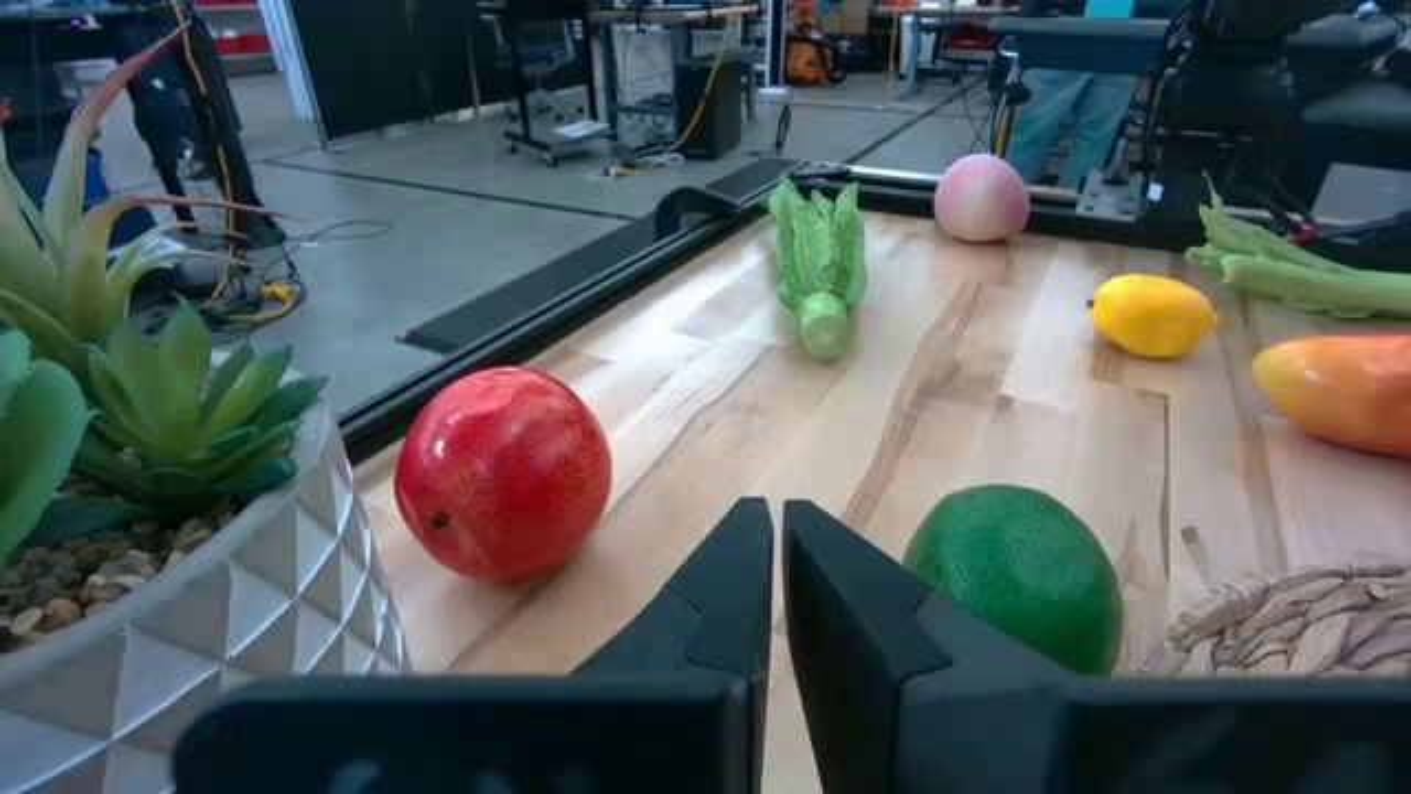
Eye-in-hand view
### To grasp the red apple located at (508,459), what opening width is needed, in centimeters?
7.9

